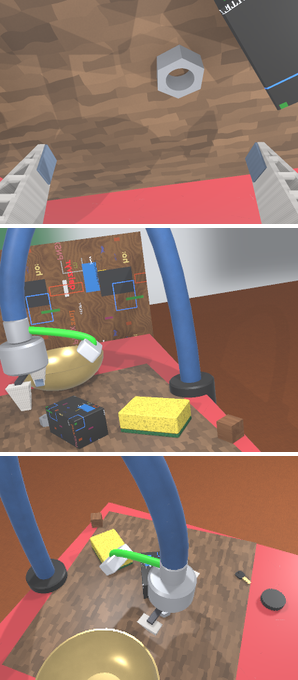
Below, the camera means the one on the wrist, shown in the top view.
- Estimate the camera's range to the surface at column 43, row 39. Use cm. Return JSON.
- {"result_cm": 12.5}
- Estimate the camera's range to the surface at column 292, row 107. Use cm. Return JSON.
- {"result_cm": 17.0}
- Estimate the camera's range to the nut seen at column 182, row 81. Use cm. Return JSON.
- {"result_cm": 14.1}
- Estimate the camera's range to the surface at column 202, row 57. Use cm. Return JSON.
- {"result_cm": 13.6}
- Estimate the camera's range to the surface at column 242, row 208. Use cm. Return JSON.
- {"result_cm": 32.4}
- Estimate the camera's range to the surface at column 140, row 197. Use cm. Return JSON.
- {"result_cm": 28.9}
